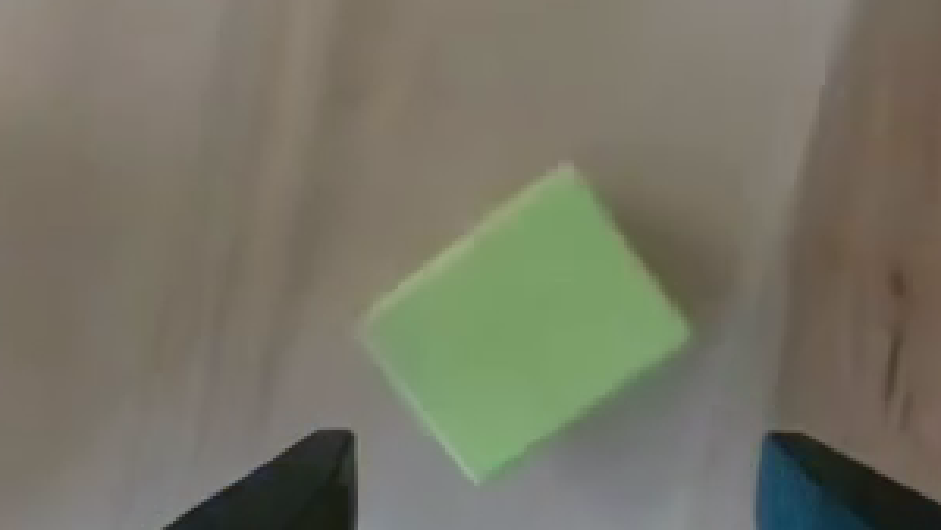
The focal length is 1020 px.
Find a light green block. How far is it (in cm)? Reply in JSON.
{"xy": [531, 318], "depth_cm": 13.6}
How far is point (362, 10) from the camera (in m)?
0.149
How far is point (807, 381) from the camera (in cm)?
14.9
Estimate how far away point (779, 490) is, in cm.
10.2
